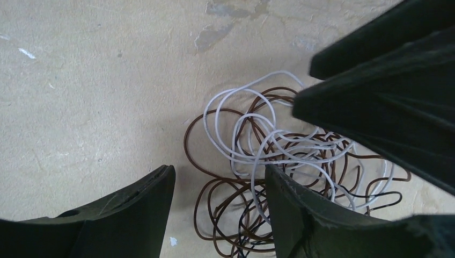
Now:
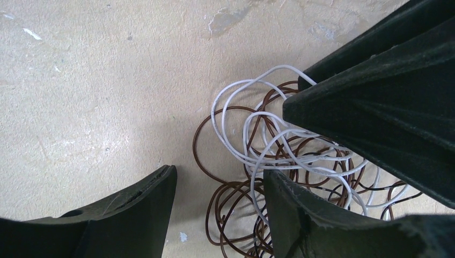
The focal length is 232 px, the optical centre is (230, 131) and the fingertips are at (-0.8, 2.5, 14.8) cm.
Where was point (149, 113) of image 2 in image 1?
[139, 125]
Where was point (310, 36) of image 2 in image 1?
[292, 50]
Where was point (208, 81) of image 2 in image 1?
[195, 94]
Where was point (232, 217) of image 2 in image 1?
[223, 213]
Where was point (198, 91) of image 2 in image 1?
[185, 104]
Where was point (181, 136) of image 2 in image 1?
[169, 146]
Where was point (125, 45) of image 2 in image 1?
[115, 62]
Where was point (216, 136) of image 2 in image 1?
[207, 141]
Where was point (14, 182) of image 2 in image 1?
[10, 193]
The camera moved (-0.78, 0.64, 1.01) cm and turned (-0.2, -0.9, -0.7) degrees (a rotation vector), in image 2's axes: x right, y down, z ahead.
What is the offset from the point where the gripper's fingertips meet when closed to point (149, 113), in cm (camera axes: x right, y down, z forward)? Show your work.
Same point in image 1: (139, 125)
Lens distortion: small
With the camera's turn undone = (139, 125) rotated by (0.2, 0.9, 0.7) degrees = (143, 123)
Disparity in y = 123 - 113 = 10 px
Pixels from centre = 123 - 131 = -8 px
Depth = (focal length * move down - pixels from centre * move ahead) / disparity = (232 * 0.64 - (-8) * 1.01) / 10 = (148.48 - (-8.08)) / 10 = 156.56 / 10 = 15.7 cm
Right of the camera = (x - centre x) * depth / focal length = (149 - 230) * 15.7 / 232 = -5.5 cm
Down from the camera = (y - centre y) * depth / focal length = (113 - 131) * 15.7 / 232 = -1.2 cm
From the fingertips = (right, down, depth) - fingertips = (-5.5, -1.2, 15.7) - (-0.8, 2.5, 14.8) = (-4.7, -3.7, 0.9) cm
If I closed now, would that point be between the fingertips? no
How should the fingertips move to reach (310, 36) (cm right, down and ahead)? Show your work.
Same point in image 1: (292, 50)
Lens distortion: small
With the camera's turn undone = (292, 50) rotated by (0.2, 0.9, 0.7) degrees = (297, 50)
Disparity in y = 50 - 36 = 14 px
Pixels from centre = 50 - 131 = -81 px
Depth = (focal length * move down - pixels from centre * move ahead) / disparity = (232 * 0.64 - (-81) * 1.01) / 14 = (148.48 - (-81.81)) / 14 = 230.29 / 14 = 16.4 cm
Right of the camera = (x - centre x) * depth / focal length = (310 - 230) * 16.4 / 232 = 5.7 cm
Down from the camera = (y - centre y) * depth / focal length = (36 - 131) * 16.4 / 232 = -6.7 cm
From the fingertips = (right, down, depth) - fingertips = (5.7, -6.7, 16.4) - (-0.8, 2.5, 14.8) = (6.5, -9.2, 1.6) cm
If I closed now, would that point be between the fingertips? no
